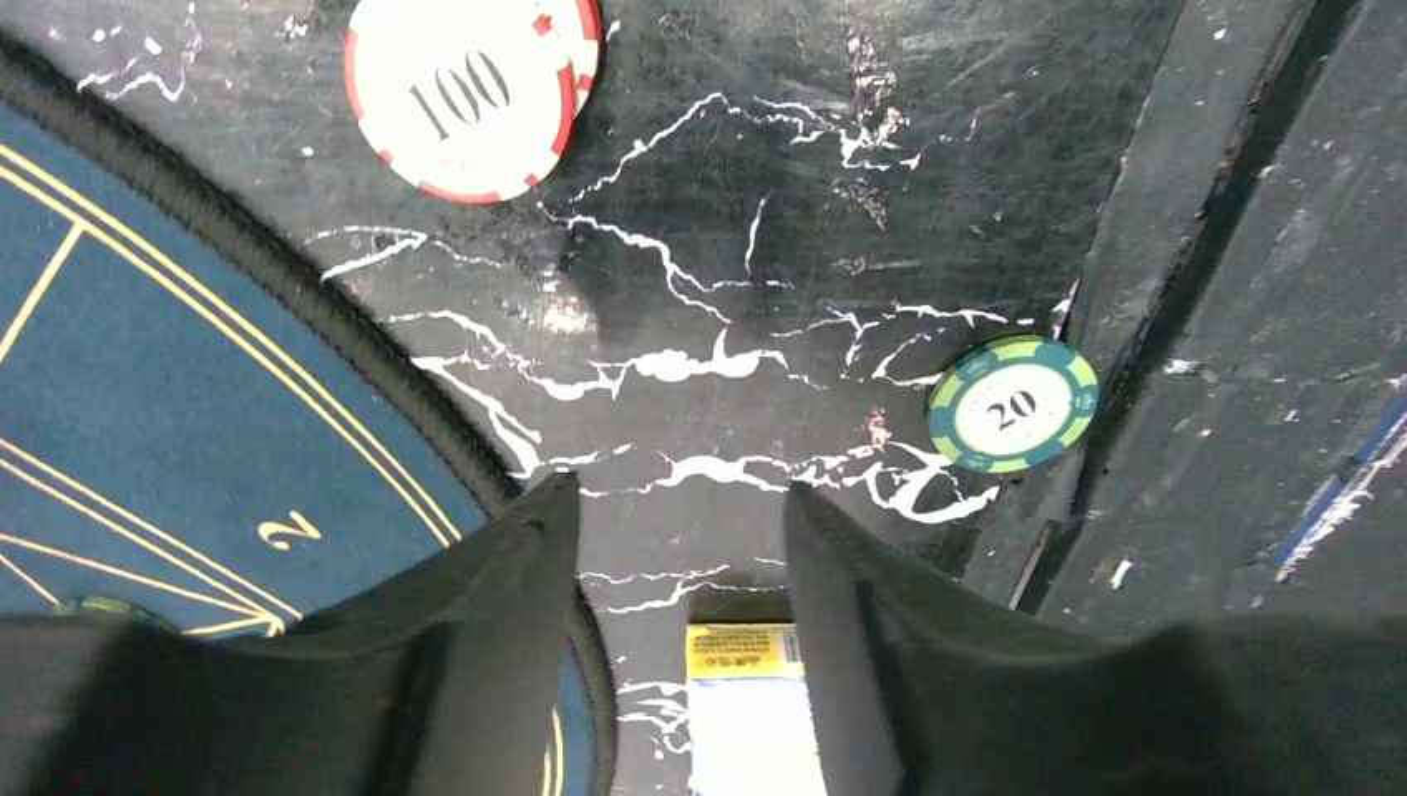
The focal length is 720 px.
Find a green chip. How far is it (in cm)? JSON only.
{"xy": [1012, 398], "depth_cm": 17.3}
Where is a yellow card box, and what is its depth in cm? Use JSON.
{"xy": [749, 703], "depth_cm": 21.9}
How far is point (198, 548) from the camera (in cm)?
20.3
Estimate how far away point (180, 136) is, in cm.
14.0
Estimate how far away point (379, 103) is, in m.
0.13
